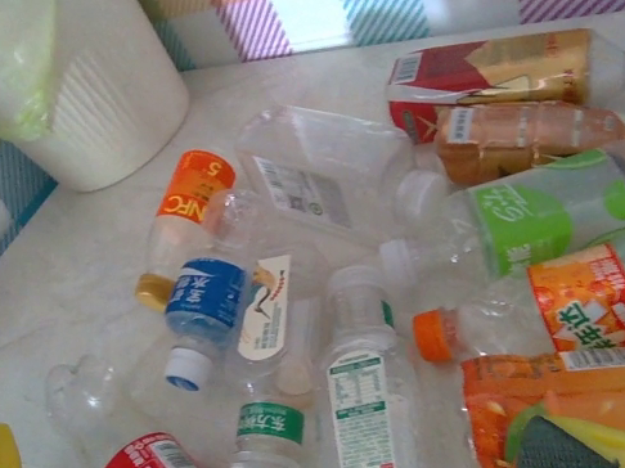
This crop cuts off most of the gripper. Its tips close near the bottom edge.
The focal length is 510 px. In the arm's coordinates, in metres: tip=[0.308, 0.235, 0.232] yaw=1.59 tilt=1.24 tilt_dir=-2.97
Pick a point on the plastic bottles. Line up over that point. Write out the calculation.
Plastic bottles: at (369, 422)
Spot straight below the gripper: below the picture
Error right in the picture ≈ -0.016 m
Error up in the picture ≈ 0.073 m
Picture right, in the arm's axes = (cos(yaw), sin(yaw)) = (cos(1.59), sin(1.59)) = (-0.019, 1.000)
Picture up, in the arm's axes = (-sin(yaw), cos(yaw)) = (-1.000, -0.019)
Move = error right * picture right + error up * picture up = -0.016 * (-0.019, 1.000) + 0.073 * (-1.000, -0.019) = (-0.073, -0.017) m
Target = tip + move = (0.308, 0.235) + (-0.073, -0.017) = (0.235, 0.218) m
Distance to move = sqrt((-0.073)^2 + (-0.017)^2) = 0.075 m
Lined up before moving (within 0.02 m)? 0.075 >= 0.02, so no
